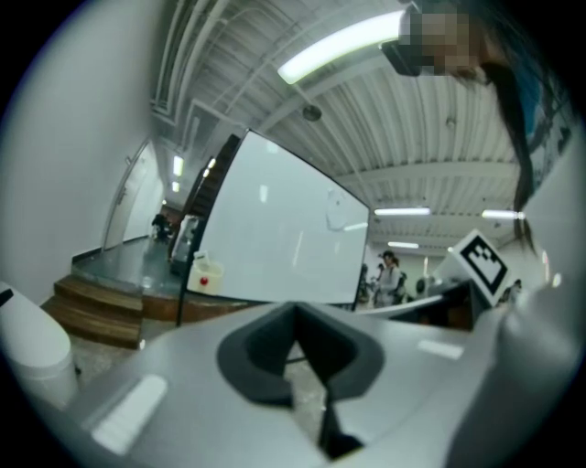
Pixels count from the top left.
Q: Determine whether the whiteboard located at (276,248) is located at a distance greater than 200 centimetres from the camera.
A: No
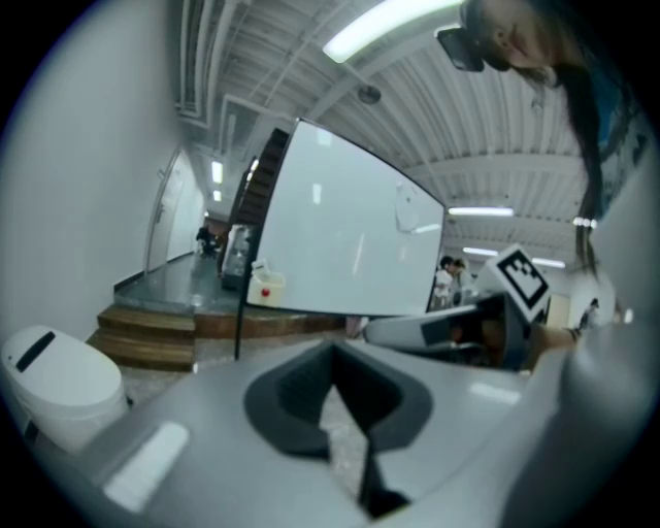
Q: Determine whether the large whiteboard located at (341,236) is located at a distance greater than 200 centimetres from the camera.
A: No
